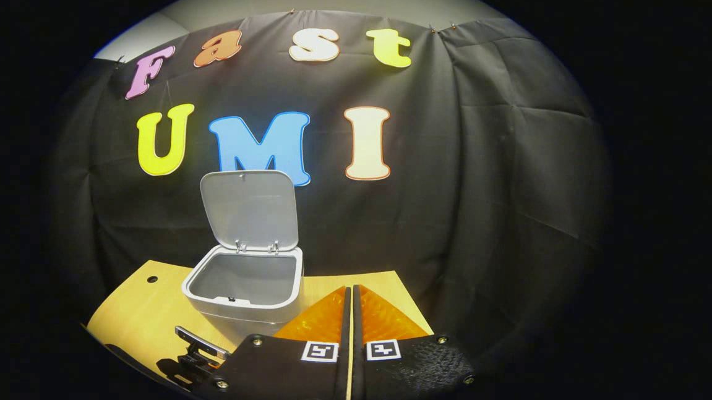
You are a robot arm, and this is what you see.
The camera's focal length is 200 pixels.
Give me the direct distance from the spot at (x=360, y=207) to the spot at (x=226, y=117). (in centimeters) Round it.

62

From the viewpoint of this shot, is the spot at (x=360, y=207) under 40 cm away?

no

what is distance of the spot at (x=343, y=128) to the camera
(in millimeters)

640

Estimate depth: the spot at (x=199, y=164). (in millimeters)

528

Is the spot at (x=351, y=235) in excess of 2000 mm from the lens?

no

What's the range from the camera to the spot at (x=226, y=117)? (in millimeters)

517

